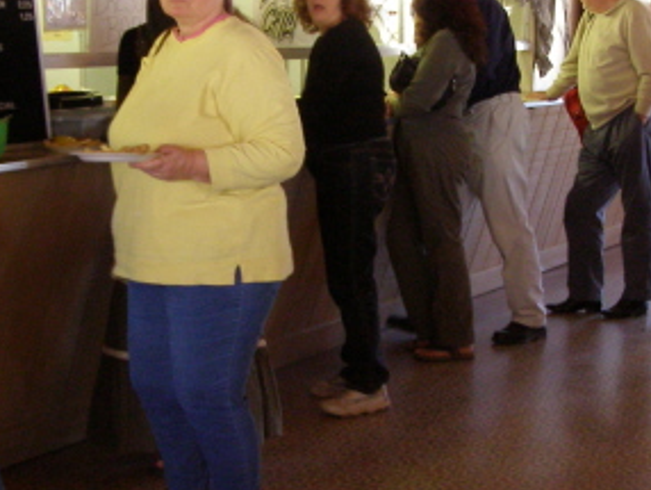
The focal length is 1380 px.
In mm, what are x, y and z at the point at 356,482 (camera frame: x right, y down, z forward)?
(95, 729, 4260)

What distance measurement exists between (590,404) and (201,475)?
6.33ft

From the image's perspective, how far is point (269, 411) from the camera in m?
4.34

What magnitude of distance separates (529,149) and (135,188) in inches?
160

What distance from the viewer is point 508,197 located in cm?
599

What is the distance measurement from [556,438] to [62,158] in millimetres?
1885

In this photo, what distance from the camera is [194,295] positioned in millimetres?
3293

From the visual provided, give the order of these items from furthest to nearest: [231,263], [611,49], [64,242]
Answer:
[611,49]
[64,242]
[231,263]

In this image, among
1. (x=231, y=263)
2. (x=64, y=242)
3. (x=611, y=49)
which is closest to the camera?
(x=231, y=263)

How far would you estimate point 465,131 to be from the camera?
214 inches

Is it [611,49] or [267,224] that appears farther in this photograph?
[611,49]

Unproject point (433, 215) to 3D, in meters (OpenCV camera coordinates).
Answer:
(0.42, -0.12, 5.40)

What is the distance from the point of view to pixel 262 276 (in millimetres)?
3336

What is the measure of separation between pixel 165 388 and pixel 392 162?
1.64m

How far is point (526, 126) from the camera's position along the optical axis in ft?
19.7

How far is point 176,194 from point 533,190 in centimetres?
445

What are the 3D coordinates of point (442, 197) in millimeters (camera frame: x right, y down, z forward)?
(458, -186, 5391)

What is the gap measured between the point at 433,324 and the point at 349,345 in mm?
842

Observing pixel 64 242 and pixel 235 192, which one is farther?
pixel 64 242

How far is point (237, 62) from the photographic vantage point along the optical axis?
10.6 ft

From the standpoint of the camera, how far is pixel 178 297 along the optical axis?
10.8 ft

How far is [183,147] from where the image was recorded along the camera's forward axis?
128 inches

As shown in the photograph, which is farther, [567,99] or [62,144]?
[567,99]
